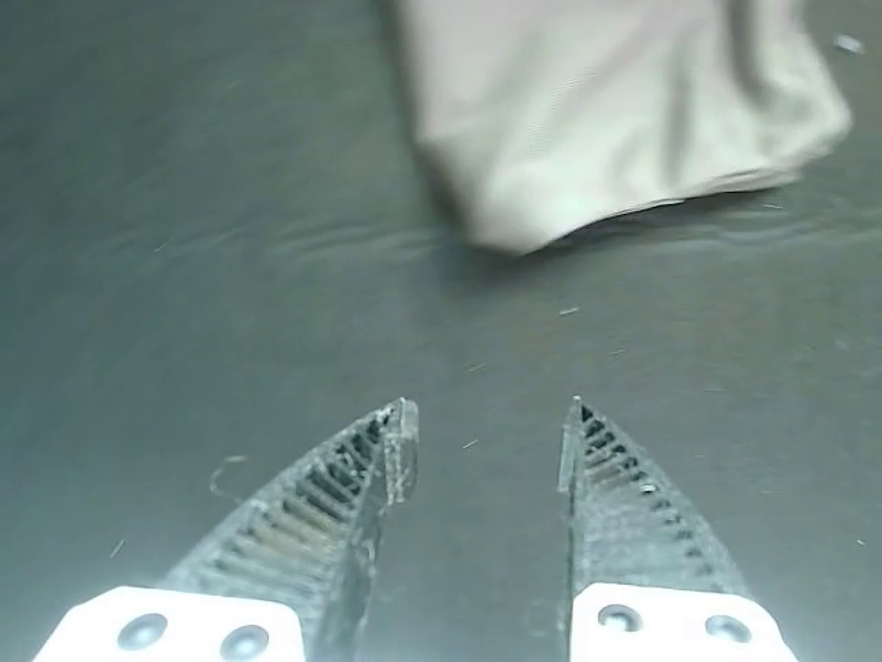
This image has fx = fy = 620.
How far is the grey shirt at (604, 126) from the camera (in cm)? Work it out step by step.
True size ~ 21.4 cm
Edge pixels: (412, 126), (849, 126)
Apparent size = 849 - 412 = 437 px
Depth = focal length * true size / apparent size = 620 * 21.4 / 437 = 30.4 cm
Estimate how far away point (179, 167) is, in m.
0.28
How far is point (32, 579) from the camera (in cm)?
27.9
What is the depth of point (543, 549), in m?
0.30
